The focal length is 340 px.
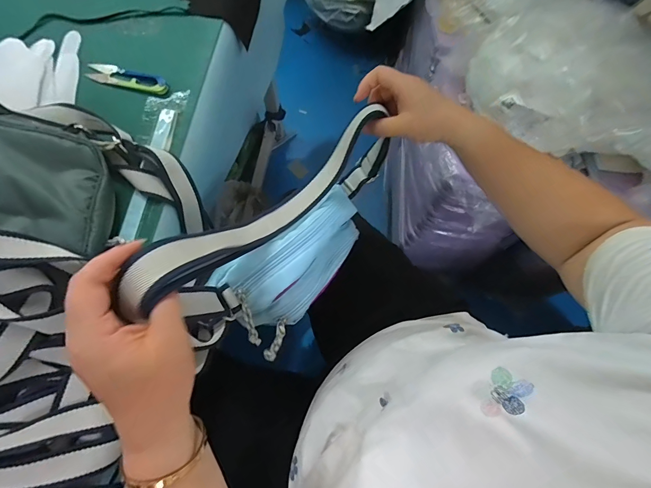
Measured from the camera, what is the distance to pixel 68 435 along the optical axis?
32.0 centimetres

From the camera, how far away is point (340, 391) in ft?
1.31

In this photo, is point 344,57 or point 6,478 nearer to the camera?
point 6,478

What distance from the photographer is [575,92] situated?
60.2cm

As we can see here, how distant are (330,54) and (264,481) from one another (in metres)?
1.53

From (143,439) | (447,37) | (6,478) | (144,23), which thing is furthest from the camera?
(447,37)

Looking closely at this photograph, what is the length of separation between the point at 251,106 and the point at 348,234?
46.2cm

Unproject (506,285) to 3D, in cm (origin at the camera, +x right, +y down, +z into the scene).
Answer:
(50.1, 11.6, 94.0)

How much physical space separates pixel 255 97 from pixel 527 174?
60.9cm

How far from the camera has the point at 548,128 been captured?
0.67 m

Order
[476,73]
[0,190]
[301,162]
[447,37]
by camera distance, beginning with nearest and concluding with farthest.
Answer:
[0,190], [476,73], [447,37], [301,162]

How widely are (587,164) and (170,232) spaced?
2.629 feet

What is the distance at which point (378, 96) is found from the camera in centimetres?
42.4

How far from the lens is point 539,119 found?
65.2cm

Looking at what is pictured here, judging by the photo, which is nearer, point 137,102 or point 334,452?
point 334,452

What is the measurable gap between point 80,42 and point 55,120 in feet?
0.53

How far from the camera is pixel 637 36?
620 millimetres

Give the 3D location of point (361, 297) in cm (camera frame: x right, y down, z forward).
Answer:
(6.3, 9.3, 59.0)

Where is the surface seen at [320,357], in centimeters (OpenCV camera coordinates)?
(-0.9, 20.1, 60.2)

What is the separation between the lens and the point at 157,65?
1.537ft

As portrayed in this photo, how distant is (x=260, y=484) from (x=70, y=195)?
487 millimetres

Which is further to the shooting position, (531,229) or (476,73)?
(476,73)

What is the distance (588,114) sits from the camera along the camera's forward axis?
588 mm
